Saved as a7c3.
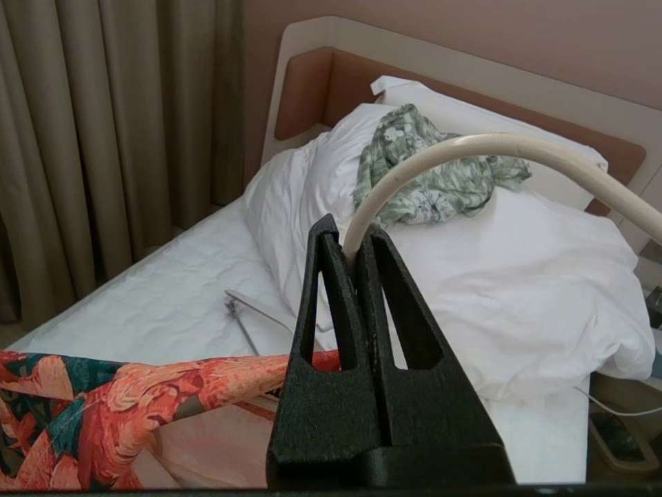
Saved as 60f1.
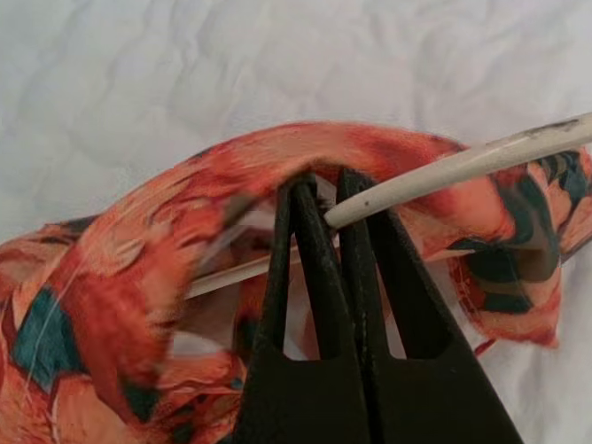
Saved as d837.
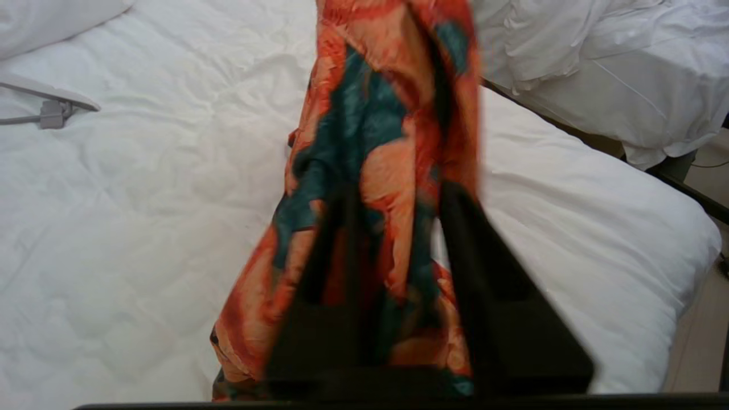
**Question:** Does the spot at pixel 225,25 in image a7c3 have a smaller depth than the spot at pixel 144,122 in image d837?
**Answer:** No

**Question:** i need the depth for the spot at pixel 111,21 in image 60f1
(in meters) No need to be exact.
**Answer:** 0.5 m

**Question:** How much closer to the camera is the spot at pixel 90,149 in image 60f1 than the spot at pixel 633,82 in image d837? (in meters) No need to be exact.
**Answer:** 0.4 m

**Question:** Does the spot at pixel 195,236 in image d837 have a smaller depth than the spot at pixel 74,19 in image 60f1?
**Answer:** Yes

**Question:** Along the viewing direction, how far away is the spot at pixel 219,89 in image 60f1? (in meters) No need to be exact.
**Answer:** 0.5 m

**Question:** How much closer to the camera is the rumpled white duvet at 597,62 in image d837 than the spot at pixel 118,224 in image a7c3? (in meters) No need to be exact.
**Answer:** 0.8 m

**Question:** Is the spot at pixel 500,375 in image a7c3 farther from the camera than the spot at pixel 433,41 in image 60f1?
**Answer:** Yes

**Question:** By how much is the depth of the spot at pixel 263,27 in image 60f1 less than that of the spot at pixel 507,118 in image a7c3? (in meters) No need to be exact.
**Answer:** 0.9 m

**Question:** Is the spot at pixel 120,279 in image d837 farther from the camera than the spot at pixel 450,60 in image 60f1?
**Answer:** No

